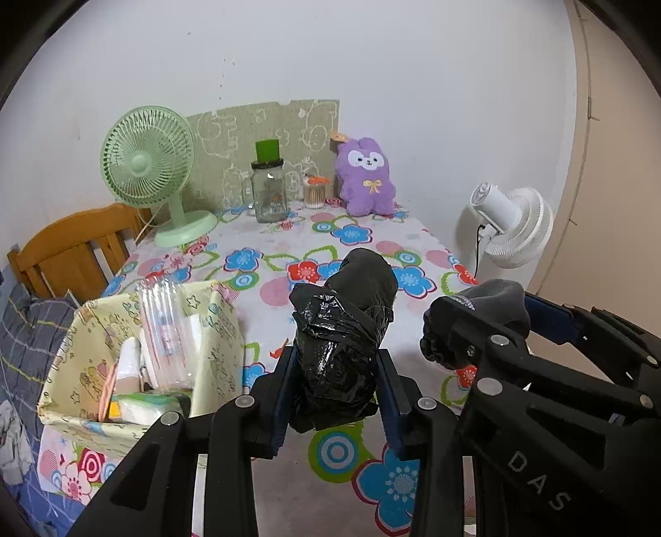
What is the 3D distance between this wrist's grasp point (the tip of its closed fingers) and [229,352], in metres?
0.125

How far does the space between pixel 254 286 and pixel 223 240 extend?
0.196m

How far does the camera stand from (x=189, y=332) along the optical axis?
0.213 m

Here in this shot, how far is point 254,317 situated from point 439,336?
0.262 meters

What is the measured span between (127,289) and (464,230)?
103.0cm

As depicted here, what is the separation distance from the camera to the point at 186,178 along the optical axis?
16.17 inches

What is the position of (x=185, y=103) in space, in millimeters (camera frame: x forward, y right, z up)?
(436, -377, 472)

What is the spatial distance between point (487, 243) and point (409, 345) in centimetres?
62.2

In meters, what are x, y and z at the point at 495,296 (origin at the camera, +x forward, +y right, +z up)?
(0.110, 0.082, -0.004)

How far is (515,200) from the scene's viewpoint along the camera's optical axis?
24.90 inches

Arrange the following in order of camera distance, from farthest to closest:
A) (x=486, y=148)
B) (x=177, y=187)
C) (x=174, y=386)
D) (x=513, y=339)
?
(x=486, y=148)
(x=177, y=187)
(x=174, y=386)
(x=513, y=339)

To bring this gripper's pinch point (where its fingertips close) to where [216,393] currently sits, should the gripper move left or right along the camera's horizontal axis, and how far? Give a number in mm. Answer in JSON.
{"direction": "left", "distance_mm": 83}

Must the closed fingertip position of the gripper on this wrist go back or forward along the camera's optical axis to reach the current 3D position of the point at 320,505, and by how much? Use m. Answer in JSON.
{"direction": "forward", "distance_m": 0.022}

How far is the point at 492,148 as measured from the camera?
2.138ft

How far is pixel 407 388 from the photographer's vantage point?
0.272ft

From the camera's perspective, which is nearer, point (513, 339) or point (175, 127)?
point (513, 339)

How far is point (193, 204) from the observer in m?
0.615

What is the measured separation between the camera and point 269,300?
1.158 ft

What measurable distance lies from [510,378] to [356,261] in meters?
0.097

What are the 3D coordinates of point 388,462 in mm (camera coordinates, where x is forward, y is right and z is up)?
(183, 49, -153)

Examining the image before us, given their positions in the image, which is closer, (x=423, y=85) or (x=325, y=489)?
(x=325, y=489)

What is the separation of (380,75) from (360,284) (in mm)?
677

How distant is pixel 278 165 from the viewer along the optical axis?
0.491m

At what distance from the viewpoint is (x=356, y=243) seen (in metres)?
0.475

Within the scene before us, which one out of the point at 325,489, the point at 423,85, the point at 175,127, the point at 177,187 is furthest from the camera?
the point at 423,85

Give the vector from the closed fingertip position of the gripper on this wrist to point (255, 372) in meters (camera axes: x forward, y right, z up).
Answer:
(0.130, -0.085, -0.057)

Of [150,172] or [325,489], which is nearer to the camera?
[325,489]
